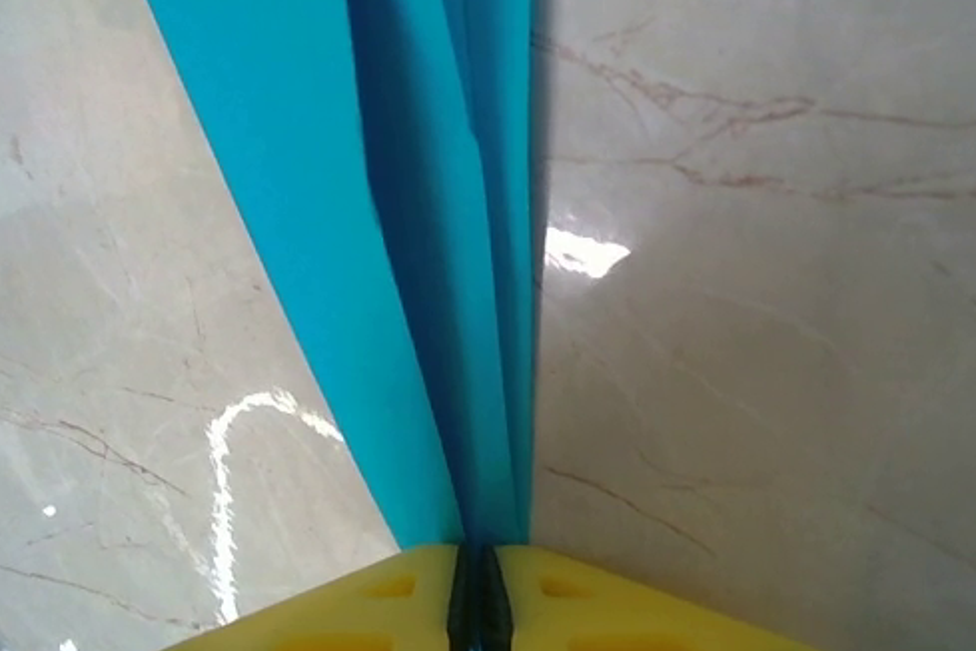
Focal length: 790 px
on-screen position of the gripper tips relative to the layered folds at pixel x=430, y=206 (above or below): below
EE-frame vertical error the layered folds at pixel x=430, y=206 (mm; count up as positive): 46
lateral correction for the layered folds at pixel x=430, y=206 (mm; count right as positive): -5
